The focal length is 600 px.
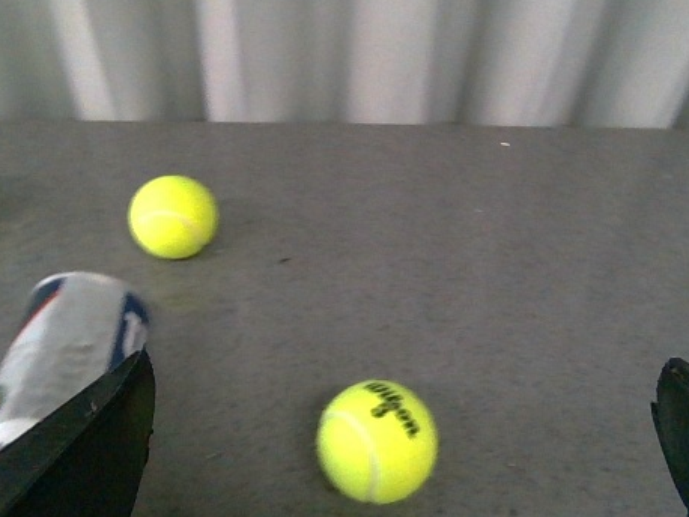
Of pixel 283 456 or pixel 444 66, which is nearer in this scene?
pixel 283 456

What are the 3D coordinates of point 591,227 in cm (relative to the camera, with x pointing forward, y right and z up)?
(56.7, 23.5, 3.0)

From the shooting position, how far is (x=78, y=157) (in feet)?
1.982

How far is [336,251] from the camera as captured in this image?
518 millimetres

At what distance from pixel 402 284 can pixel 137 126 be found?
0.360 metres

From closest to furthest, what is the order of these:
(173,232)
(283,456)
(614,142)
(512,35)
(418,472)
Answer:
(418,472) → (283,456) → (173,232) → (512,35) → (614,142)

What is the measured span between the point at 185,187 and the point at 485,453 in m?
0.294

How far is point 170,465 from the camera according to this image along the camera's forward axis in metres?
0.364

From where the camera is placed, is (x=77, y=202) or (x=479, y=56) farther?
(x=479, y=56)

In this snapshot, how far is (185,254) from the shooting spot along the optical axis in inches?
19.02

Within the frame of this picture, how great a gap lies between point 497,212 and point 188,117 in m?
0.363

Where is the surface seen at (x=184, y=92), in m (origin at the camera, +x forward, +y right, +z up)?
(0.663, -0.179, 0.186)

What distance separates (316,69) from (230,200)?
189 mm

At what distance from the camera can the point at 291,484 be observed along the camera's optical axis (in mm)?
359

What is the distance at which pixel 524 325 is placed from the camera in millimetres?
467

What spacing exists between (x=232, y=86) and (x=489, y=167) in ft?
0.955

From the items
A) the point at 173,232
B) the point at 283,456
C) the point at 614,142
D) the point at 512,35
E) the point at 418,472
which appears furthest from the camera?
the point at 614,142

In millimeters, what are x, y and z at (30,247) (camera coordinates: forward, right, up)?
(500, -263, 10)

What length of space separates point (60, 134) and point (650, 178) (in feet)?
2.089

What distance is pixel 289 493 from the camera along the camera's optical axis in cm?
35.5

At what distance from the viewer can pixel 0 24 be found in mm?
599

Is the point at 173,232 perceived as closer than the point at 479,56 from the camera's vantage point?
Yes

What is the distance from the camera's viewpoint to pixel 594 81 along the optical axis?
2.268 ft
